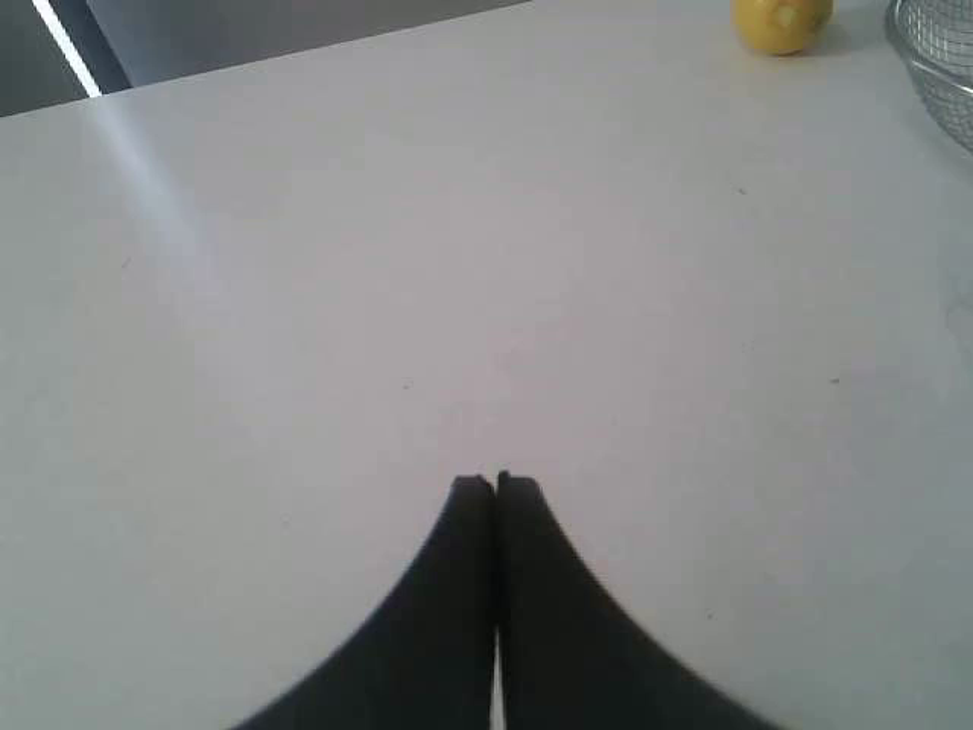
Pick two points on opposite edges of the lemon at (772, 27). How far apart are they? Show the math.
Physical span ≈ 5.0 cm
Edge pixels: (738, 27), (821, 27)
Apparent span = 821 − 738 = 83 px
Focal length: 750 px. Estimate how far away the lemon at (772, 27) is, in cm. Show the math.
Distance = focal length × physical span ÷ apparent span = 750 × 5.0 ÷ 83 = 45.2 cm
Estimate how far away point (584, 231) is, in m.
0.384
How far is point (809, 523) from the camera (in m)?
0.236
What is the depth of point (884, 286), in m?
0.312
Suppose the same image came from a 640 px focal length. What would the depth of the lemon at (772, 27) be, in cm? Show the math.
Distance = focal length × physical span ÷ apparent span = 640 × 5.0 ÷ 83 = 38.6 cm
